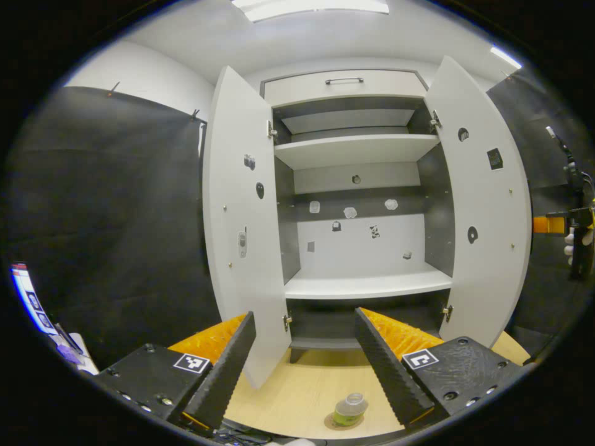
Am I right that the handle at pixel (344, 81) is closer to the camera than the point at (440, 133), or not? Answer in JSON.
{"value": false}
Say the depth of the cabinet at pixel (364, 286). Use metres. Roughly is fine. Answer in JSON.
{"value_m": 0.51}
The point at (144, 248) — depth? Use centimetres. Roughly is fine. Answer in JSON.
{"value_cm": 71}
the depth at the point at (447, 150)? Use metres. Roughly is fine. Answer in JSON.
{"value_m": 0.36}
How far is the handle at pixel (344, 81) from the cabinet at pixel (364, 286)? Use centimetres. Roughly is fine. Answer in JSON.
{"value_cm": 69}
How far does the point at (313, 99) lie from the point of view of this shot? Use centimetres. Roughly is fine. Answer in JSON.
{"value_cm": 47}
